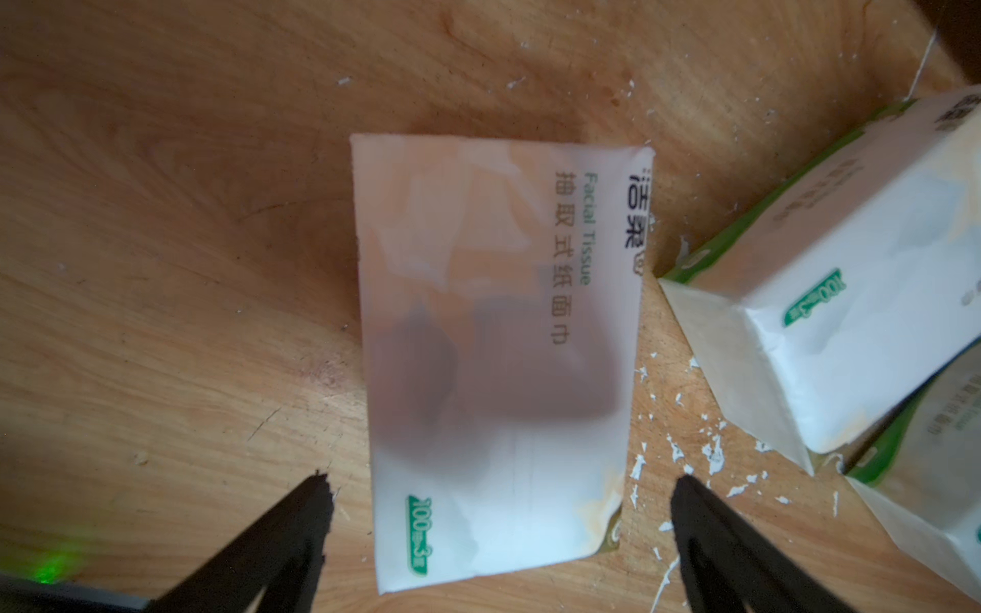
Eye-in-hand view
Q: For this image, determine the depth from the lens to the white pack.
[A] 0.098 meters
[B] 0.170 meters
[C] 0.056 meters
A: [A]
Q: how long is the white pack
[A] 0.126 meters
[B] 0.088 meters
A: [A]
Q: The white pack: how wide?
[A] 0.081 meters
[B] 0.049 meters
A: [A]
